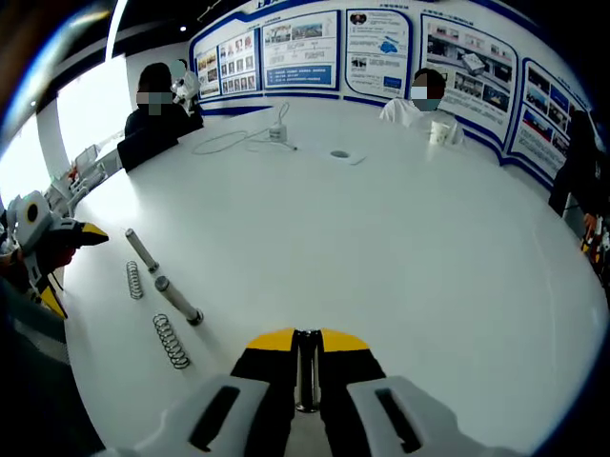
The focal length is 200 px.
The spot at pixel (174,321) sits 5.5 inches from the camera.
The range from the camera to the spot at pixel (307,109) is 35.1 inches.
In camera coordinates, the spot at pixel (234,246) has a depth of 8.2 inches.
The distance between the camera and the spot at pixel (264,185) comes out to 11.9 inches.
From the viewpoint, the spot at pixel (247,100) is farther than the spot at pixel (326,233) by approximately 90.6 inches.
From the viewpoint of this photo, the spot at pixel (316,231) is 8.9 inches away.
